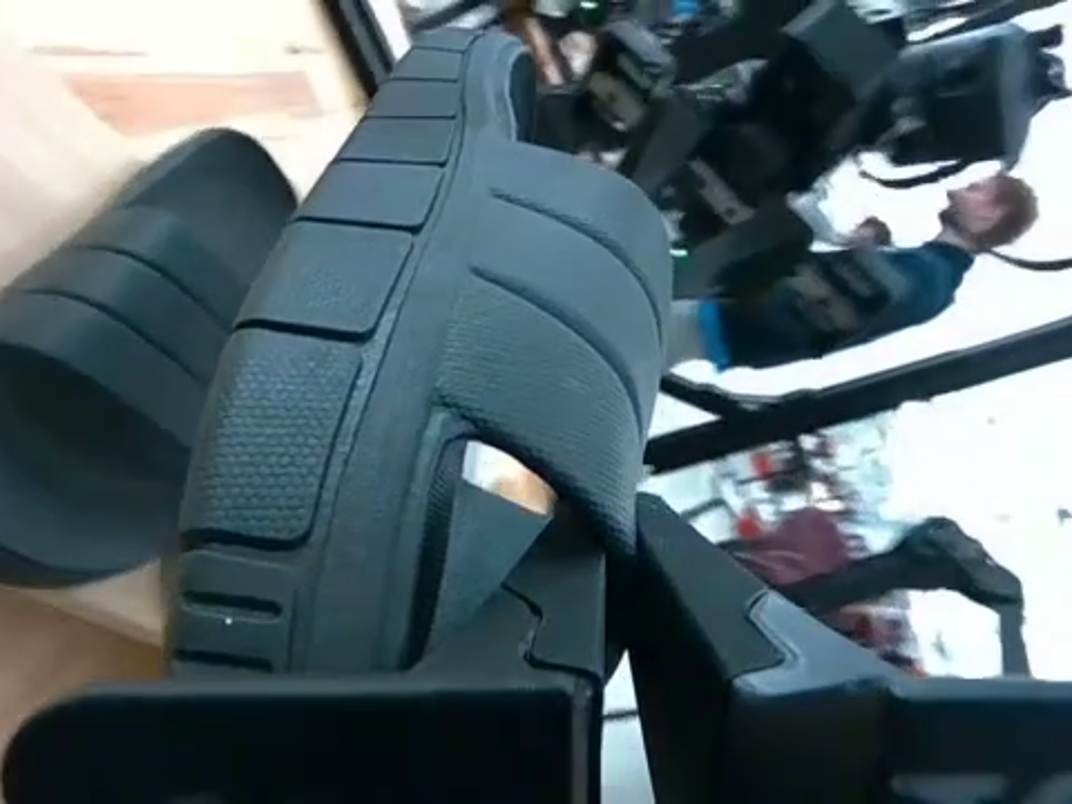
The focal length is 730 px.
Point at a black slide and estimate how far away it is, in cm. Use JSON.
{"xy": [456, 304], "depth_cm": 9.1}
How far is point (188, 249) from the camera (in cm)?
25.9
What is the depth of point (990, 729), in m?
0.035
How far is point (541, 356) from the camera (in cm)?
9.2
